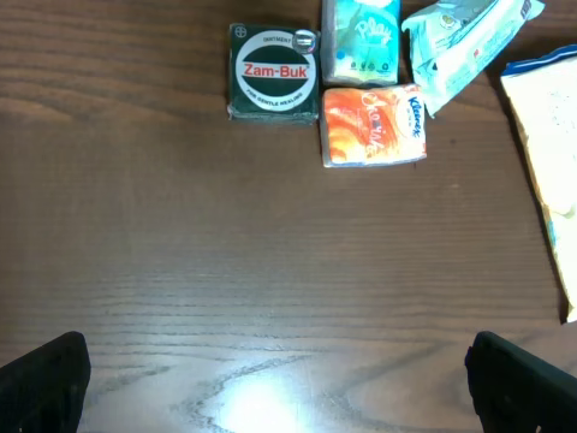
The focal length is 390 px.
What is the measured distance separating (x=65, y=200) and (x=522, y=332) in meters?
0.38

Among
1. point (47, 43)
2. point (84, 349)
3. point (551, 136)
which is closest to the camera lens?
point (84, 349)

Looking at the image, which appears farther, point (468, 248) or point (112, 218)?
point (468, 248)

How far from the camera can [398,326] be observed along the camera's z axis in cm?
31.4

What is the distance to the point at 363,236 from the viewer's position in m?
0.31

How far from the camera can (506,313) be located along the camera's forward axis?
329 mm

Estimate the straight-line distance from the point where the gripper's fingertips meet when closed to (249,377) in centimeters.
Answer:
22.2

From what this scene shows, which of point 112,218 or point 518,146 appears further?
point 518,146

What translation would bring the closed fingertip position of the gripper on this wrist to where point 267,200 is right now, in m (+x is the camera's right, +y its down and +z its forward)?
(-0.012, -0.046, 0.200)

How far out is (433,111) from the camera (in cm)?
30.2

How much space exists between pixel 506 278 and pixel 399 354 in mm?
110

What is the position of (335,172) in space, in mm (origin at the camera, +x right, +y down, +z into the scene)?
(36, -34, 303)

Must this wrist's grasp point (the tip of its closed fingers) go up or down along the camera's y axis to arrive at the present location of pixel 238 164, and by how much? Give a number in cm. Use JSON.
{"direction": "up", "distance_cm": 7.3}

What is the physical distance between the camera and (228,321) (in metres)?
0.29

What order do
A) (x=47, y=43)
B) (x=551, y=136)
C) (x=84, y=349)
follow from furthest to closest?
(x=551, y=136), (x=47, y=43), (x=84, y=349)

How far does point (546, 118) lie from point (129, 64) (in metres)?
0.32

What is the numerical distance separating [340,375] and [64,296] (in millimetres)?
216

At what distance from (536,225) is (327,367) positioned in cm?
21.1

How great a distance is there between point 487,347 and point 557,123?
11.79 inches

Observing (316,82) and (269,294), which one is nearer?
(316,82)

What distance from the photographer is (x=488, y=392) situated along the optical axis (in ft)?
0.28

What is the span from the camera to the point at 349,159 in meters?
0.28

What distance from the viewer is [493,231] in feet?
1.07

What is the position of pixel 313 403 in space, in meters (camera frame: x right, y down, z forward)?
(0.019, 0.146, 0.305)

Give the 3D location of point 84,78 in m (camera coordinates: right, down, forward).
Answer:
(-0.146, -0.098, 0.272)

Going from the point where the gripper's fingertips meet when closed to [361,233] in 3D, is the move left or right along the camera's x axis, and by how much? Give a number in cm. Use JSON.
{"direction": "right", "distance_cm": 6.1}

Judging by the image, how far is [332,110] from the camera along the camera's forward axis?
274mm
